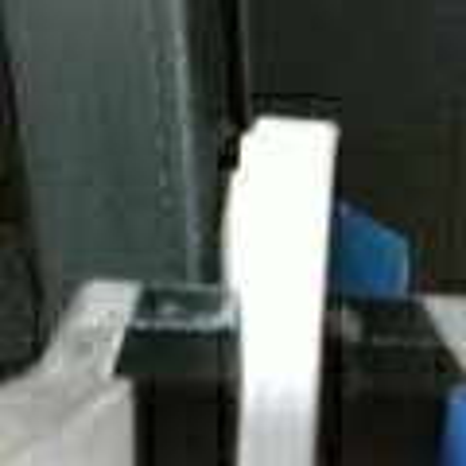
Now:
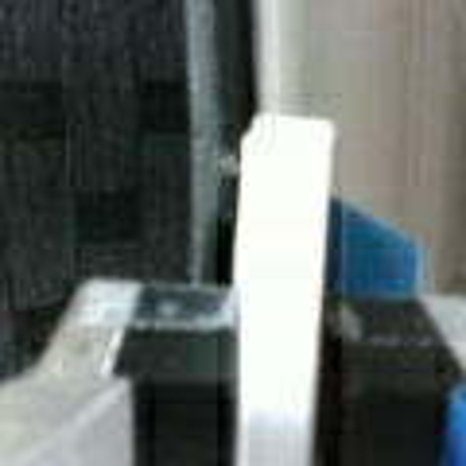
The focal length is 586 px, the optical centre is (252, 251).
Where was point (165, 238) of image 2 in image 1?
out of view
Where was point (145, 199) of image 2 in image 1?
out of view
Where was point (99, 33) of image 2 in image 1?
out of view
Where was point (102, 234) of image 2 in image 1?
out of view
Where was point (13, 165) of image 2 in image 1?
out of view
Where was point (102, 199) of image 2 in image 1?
out of view
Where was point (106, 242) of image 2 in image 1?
out of view
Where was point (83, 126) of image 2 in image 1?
out of view
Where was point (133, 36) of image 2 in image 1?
out of view
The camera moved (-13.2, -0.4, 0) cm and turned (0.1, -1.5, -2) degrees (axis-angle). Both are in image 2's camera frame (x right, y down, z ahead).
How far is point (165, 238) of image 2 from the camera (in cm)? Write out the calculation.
Match in image 1: out of view, so can't triangulate
Estimated depth: about 34.3 cm
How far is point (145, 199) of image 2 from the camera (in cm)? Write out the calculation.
Match in image 1: out of view, so can't triangulate
Estimated depth: about 33.0 cm
